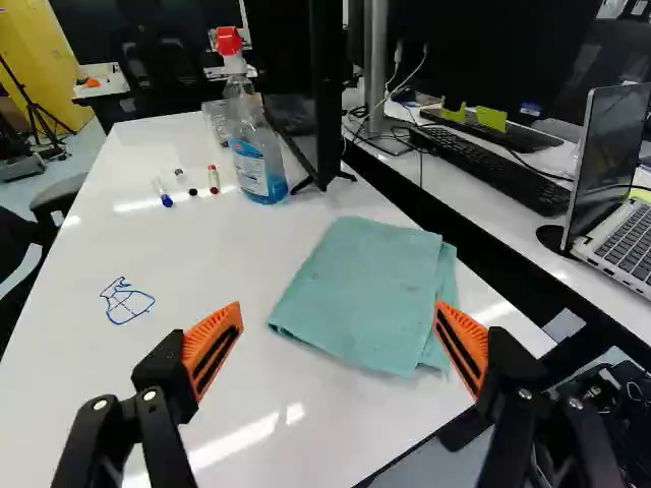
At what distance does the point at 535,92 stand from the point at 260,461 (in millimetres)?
672

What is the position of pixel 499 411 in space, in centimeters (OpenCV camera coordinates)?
(7.2, 6.9, 10.5)

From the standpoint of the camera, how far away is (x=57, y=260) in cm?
37.5

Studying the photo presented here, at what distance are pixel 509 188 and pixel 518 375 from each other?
51.1 cm

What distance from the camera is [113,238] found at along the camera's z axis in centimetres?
41.5

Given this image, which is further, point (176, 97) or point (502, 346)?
point (176, 97)

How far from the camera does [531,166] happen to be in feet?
1.98

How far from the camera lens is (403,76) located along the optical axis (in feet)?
2.19

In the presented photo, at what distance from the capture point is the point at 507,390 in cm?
10.6

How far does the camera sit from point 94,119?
3.47 meters

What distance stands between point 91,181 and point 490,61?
0.91 meters

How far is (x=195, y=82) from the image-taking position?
1.26m

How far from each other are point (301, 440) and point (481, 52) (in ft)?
2.29

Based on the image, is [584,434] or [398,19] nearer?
[584,434]

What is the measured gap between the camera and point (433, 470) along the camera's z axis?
0.77m

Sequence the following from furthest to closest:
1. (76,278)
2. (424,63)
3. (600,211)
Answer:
(424,63) > (600,211) > (76,278)

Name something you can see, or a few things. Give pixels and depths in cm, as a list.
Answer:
- white table (184,255): 38.5 cm
- keyboard (497,167): 54.1 cm
- monitor (306,102): 38.6 cm
- folded blue-green towel (361,289): 31.4 cm

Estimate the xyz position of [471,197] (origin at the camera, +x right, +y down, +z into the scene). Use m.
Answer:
(0.281, -0.116, 0.500)
